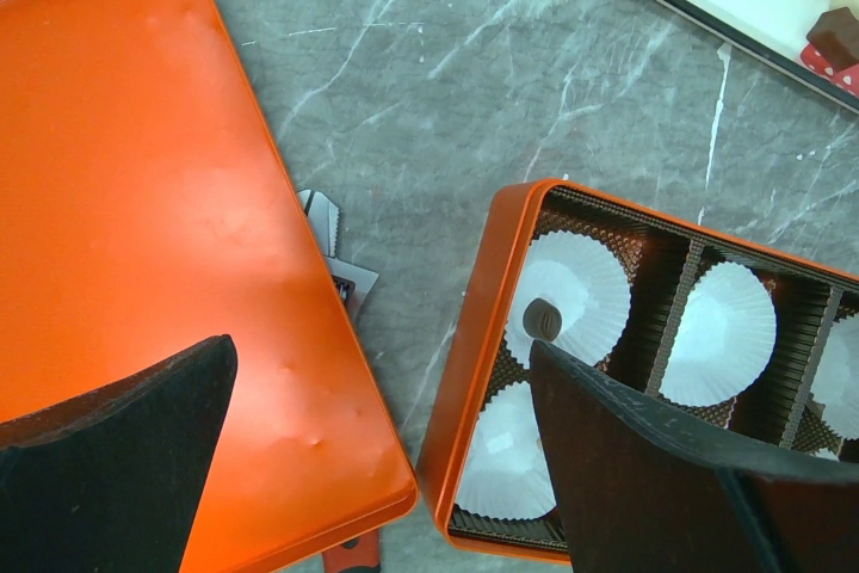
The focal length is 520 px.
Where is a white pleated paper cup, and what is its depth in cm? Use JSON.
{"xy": [723, 345], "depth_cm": 33.8}
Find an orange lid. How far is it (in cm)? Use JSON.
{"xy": [105, 241], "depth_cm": 26.7}
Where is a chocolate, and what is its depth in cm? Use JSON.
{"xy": [839, 38], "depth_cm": 32.6}
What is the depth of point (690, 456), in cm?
6.9
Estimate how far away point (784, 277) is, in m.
0.327
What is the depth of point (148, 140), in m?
0.265
